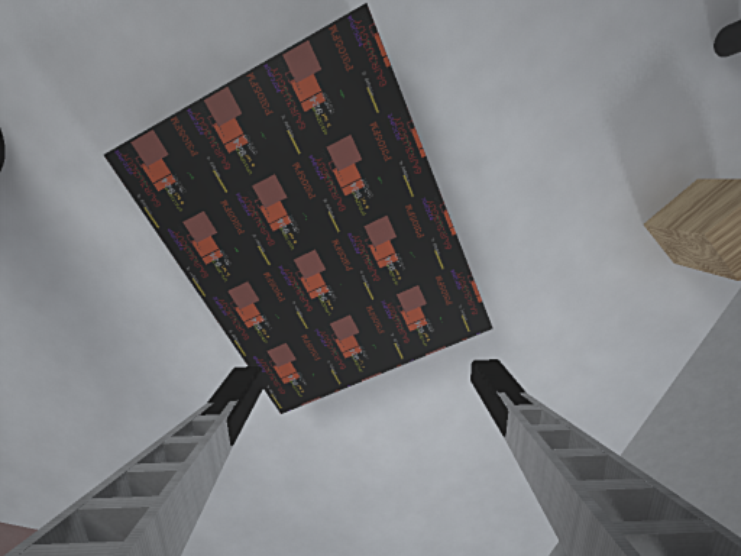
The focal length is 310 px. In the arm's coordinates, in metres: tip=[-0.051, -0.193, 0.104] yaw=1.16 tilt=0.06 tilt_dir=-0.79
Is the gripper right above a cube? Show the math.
Cube: at (702, 228)
Where the gripper would land: (369, 263)
Offset right in the image ≈ 0.256 m
Offset up in the image ≈ 0.023 m
Image right, in the arm's axes = (cos(yaw), sin(yaw)) = (cos(1.16), sin(1.16)) = (0.399, 0.917)
Image up, in the arm's axes = (-sin(yaw), cos(yaw)) = (-0.917, 0.399)
Move = offset right × image right + offset up × image up = 0.256 × (0.399, 0.917) + 0.023 × (-0.917, 0.399) = (0.081, 0.244) m
New position = tip + move = (-0.051, -0.193) + (0.081, 0.244) = (0.030, 0.051) m
Length of the move = √(0.081² + 0.244²) = 0.257 m
Lined up (within 0.02 m)? 0.257 ≥ 0.02, so no
